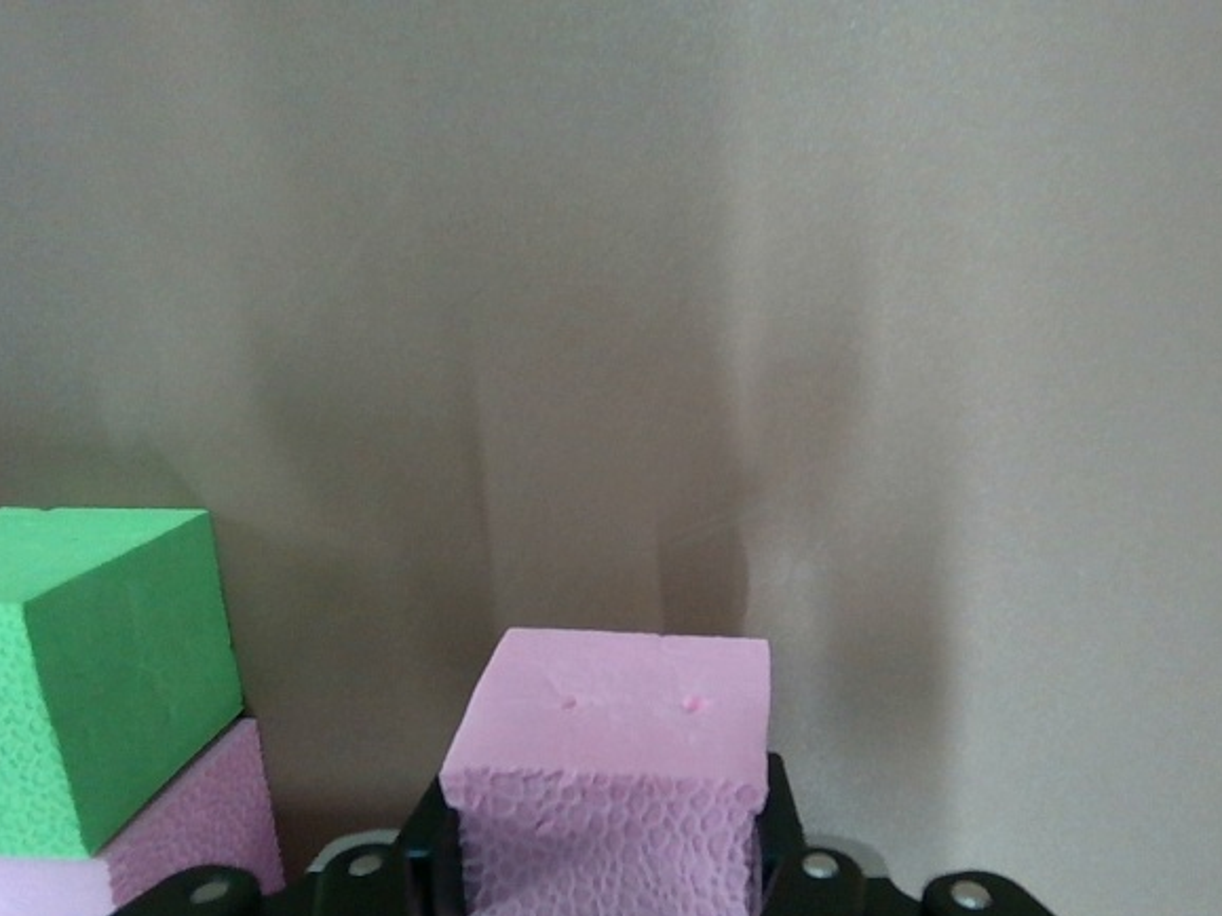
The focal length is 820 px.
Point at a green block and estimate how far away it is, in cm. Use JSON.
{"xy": [112, 680], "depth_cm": 18.1}
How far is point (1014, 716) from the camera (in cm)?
21.3
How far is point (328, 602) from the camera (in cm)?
21.9
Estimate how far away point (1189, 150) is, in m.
0.17
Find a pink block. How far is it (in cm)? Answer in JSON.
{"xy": [209, 817], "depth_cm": 21.1}
